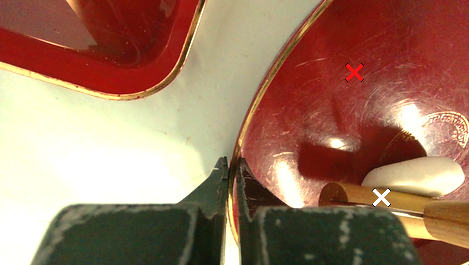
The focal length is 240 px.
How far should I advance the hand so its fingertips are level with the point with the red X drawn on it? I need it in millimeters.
33
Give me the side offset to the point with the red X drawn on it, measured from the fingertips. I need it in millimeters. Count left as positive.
-70
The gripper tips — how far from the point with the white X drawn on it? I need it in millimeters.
91
